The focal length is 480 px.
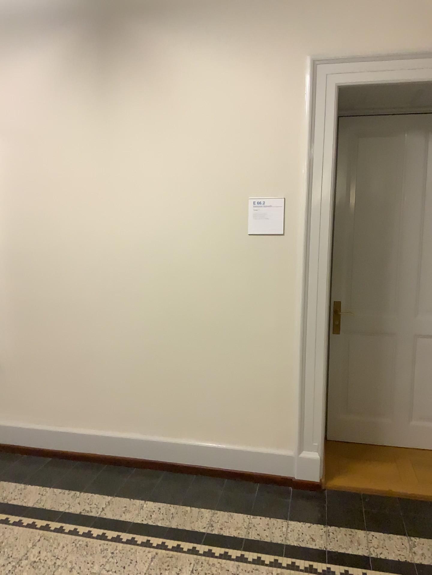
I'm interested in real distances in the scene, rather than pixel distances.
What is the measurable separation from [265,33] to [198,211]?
107 centimetres

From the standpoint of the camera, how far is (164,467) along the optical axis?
3086 millimetres

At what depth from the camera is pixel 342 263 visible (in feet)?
11.1

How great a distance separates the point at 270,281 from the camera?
2.86 m

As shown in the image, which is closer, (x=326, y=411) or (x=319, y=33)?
(x=319, y=33)

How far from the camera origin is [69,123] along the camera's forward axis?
304cm

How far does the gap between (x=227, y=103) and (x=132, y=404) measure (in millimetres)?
1981

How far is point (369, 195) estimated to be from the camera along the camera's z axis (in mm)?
3266

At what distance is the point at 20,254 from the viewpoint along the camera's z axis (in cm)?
322

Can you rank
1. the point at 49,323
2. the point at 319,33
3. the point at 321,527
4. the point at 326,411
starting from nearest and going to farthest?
the point at 321,527, the point at 319,33, the point at 326,411, the point at 49,323

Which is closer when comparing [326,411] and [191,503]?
[191,503]

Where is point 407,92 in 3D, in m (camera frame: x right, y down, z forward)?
(1.10, -1.09, 2.75)

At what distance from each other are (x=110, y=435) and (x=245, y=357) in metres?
1.07

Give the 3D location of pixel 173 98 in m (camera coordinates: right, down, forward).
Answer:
(-0.25, -1.09, 2.88)

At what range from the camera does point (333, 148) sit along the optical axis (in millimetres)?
2748

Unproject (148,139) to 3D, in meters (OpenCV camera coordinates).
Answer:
(-0.41, -0.87, 2.94)

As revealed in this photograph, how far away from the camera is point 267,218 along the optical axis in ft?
9.25

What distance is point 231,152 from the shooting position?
9.28 ft

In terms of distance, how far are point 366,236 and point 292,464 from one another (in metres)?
1.59

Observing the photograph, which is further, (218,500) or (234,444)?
(234,444)

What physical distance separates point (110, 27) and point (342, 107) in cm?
152

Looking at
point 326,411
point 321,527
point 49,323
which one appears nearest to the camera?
point 321,527

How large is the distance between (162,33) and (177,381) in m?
2.13
